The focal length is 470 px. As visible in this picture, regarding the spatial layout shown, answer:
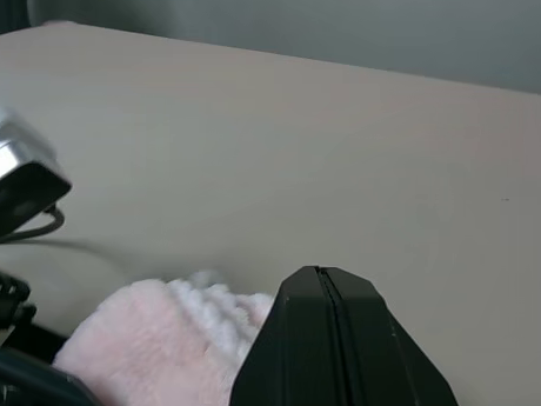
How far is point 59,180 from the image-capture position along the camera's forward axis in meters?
0.162

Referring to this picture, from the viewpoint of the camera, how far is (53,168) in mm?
160

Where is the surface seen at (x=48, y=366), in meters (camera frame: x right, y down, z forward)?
(-0.067, 0.049, 0.136)

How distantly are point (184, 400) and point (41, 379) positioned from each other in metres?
0.042

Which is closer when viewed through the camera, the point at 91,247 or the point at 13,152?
the point at 13,152

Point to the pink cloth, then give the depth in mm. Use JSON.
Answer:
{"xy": [162, 377], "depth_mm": 146}

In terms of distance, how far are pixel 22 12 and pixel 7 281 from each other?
2.830 feet

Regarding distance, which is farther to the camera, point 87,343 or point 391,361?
point 87,343

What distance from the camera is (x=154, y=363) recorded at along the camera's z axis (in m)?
0.149

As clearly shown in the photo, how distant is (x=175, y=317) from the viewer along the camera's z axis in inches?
6.18

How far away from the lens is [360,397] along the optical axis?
0.059 metres

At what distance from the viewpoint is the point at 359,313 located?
0.071 metres

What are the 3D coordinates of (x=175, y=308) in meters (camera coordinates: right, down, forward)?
(-0.033, 0.037, 0.159)

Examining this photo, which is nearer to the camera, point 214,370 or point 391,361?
point 391,361

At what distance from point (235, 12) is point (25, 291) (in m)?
0.800

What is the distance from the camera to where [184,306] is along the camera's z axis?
6.37 inches

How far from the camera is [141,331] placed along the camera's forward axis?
15.4cm

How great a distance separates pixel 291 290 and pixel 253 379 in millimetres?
19
